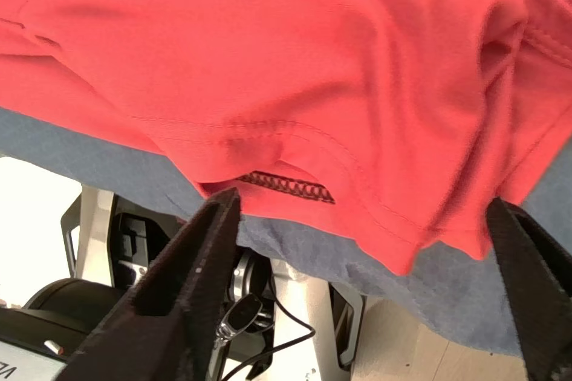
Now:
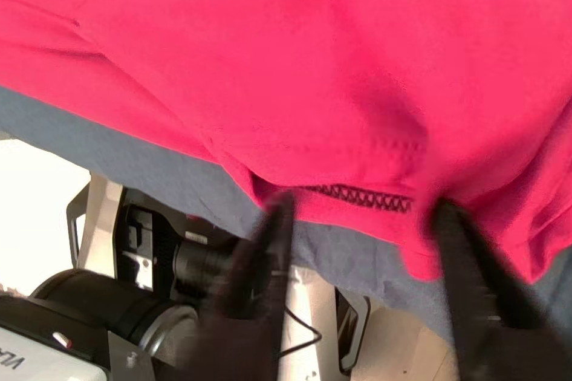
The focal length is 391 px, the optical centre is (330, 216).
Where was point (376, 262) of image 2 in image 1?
[336, 245]
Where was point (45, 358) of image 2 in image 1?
[36, 366]
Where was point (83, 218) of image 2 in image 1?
[77, 229]
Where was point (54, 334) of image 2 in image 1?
[45, 342]
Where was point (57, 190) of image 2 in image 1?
[53, 204]
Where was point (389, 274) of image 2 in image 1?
[349, 257]
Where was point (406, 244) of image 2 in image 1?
[352, 222]
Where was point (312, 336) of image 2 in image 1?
[305, 332]
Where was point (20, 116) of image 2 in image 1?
out of view
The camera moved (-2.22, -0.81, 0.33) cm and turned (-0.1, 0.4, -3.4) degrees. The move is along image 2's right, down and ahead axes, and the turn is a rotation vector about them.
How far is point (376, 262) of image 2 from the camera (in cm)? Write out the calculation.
In image 1: (336, 245)
Lens distortion: small
Corrected for the turn = (336, 245) rotated by (0.1, -0.4, 3.4) degrees = (332, 245)
Disparity in x = 332 - 376 = -44 px
Pixels from centre = 332 - 330 = 2 px
Depth = (focal length · move right - pixels from centre · move ahead) / disparity = (391 · (-2.22) - 2 · 0.33) / (-44) = (-868.02 - 0.66) / (-44) = -868.68 / (-44) = 19.7 cm
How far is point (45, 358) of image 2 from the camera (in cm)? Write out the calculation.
In image 1: (36, 366)
Lens distortion: small
Corrected for the turn = (36, 366) rotated by (0.1, -0.4, 3.4) degrees = (23, 348)
Disparity in x = 23 - 45 = -22 px
Pixels from centre = 23 - 330 = -307 px
Depth = (focal length · move right - pixels from centre · move ahead) / disparity = (391 · (-2.22) - (-307) · 0.33) / (-22) = (-868.02 - (-101.31)) / (-22) = -766.71 / (-22) = 34.9 cm
